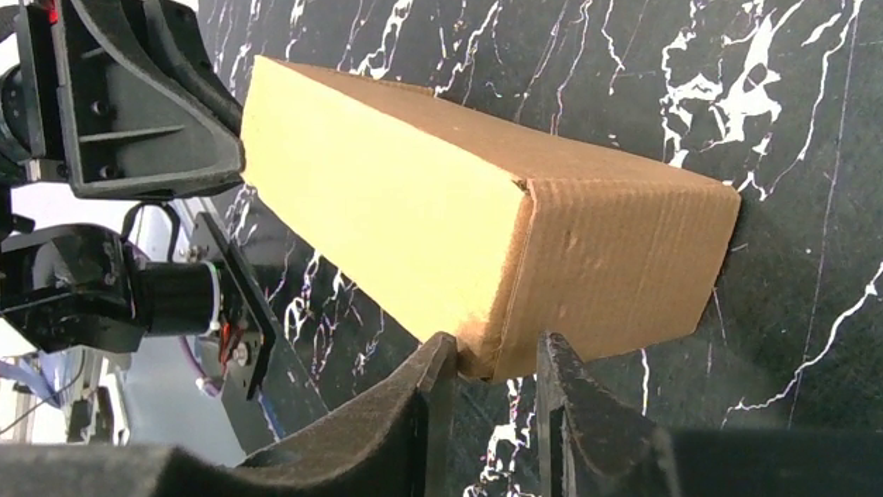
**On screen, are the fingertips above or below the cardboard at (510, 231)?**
In the shot, the fingertips are below the cardboard at (510, 231).

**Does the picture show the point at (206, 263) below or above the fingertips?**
The point at (206, 263) appears above the fingertips in the picture.

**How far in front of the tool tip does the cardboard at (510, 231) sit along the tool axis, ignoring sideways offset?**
Looking down the gripper's axis, the fingertips are behind the cardboard at (510, 231) by 0.013 m.

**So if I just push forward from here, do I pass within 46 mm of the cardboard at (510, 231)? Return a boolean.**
True

